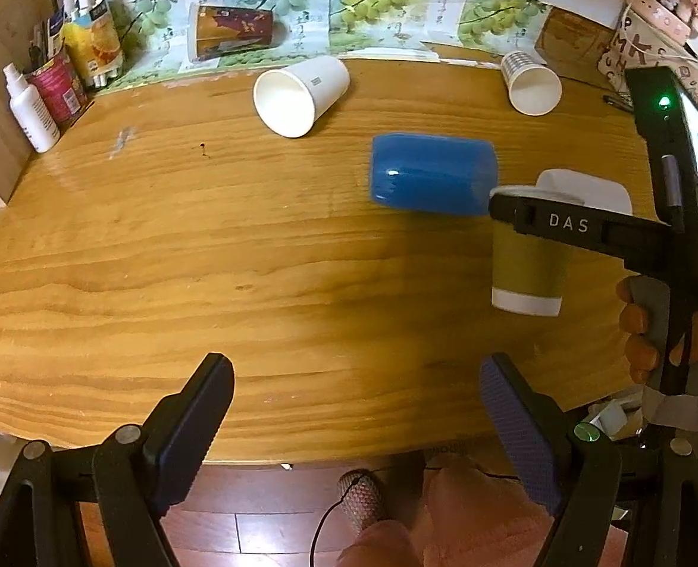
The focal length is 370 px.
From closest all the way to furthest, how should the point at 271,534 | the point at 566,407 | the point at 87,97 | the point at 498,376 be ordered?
the point at 498,376
the point at 566,407
the point at 87,97
the point at 271,534

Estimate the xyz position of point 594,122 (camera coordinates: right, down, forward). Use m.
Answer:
(0.363, -0.231, 0.407)

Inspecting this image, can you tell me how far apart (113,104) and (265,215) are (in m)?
0.307

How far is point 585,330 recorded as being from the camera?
26.5cm

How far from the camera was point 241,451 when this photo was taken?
0.706 ft

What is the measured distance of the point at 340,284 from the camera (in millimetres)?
272

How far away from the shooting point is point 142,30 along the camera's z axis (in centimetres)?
38.6

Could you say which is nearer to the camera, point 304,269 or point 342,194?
point 304,269

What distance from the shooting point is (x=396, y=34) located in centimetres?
45.8

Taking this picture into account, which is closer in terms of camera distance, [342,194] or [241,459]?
[241,459]

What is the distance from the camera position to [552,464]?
6.6 cm

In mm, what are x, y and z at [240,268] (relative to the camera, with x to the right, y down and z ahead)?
(-84, -11, 273)

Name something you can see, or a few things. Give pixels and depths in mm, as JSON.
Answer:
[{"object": "desk", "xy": [174, 250], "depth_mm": 276}]

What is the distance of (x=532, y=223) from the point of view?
0.161 metres

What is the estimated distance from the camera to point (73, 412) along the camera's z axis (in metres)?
0.209

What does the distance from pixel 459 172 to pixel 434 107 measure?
16.7cm

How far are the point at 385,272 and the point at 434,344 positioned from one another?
0.218 ft

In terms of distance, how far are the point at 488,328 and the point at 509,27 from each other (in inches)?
20.44
